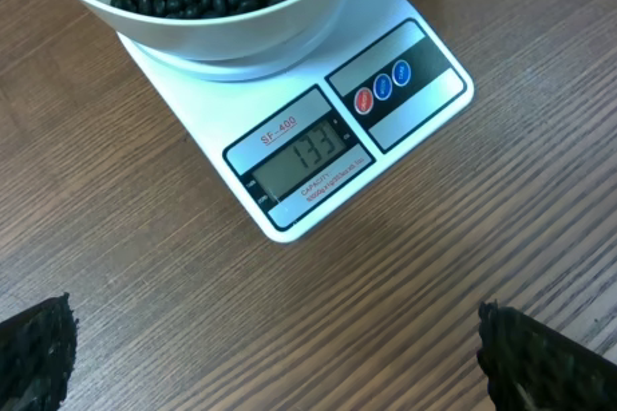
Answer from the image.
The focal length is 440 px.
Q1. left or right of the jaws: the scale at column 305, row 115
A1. right

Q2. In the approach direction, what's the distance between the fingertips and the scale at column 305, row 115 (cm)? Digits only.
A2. 16.3

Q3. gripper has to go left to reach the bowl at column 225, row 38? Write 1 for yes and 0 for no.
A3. 1

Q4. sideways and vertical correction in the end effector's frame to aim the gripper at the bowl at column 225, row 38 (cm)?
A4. 2.6 to the left, 4.2 up

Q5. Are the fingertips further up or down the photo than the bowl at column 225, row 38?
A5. down

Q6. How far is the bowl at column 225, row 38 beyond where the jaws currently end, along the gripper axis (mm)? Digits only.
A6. 117

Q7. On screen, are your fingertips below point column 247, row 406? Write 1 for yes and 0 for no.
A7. 0

